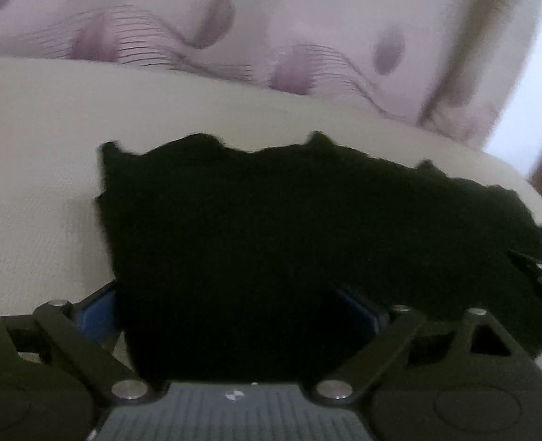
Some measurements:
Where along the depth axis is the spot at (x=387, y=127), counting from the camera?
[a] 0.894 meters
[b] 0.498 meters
b

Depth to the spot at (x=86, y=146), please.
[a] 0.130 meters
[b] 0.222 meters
b

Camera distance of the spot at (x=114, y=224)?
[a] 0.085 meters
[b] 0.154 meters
b

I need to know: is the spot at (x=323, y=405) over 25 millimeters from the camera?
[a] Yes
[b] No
a

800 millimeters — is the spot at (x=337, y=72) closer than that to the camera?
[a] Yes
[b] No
a

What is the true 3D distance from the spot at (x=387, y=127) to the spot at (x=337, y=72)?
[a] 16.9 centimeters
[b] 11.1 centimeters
b

